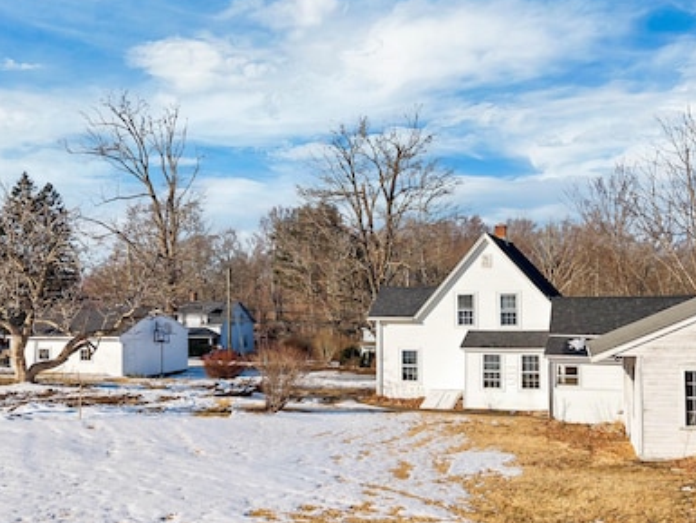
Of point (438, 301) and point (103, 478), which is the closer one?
point (103, 478)

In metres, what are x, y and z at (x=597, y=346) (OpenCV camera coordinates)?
(7.19, 2.45, 18.81)

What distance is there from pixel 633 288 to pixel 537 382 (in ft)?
64.1

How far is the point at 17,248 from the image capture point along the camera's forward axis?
26979mm

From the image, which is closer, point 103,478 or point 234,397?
point 103,478

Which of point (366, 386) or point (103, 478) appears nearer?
point (103, 478)

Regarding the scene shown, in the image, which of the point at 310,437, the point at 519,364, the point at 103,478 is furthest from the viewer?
the point at 519,364

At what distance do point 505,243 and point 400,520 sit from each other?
19171 millimetres

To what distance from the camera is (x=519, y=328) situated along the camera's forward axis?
87.4 feet

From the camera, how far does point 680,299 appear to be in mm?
24178

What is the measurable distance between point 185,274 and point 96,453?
27.9 m

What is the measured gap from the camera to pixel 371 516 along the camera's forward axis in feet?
36.5

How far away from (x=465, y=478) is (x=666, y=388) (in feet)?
18.3

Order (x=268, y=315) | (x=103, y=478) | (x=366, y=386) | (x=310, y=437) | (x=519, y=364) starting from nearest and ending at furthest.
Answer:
1. (x=103, y=478)
2. (x=310, y=437)
3. (x=519, y=364)
4. (x=366, y=386)
5. (x=268, y=315)

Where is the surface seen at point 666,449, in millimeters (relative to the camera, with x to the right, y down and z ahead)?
(7575, 4479, 15335)

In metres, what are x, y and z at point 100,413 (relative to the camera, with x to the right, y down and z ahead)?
(-7.61, 4.72, 21.25)

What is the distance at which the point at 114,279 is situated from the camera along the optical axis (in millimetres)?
31770

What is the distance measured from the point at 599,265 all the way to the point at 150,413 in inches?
1238

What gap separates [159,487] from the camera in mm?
13162

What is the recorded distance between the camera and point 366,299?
45.6 metres

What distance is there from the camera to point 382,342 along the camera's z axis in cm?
2896

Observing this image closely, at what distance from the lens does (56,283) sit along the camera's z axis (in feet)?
96.4

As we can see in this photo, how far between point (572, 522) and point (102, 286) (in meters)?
26.7
